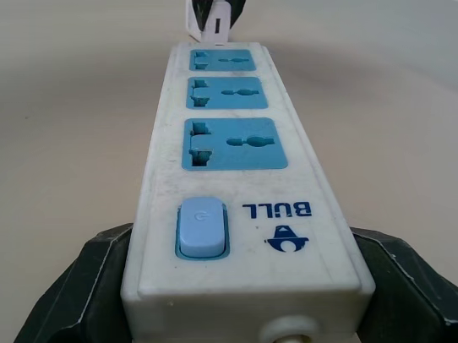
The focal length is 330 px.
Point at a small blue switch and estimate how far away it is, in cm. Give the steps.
Pixel: (202, 232)
Endpoints: (179, 227), (224, 227)
Size in pixels = 224 - 179 = 45 px
Actual size ≈ 1.0 cm
Distance = focal length · actual size / size in pixels = 330 · 1.0 / 45 = 7.3 cm
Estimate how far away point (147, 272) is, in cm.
7.0
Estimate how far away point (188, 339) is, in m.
0.076
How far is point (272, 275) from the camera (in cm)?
6.9
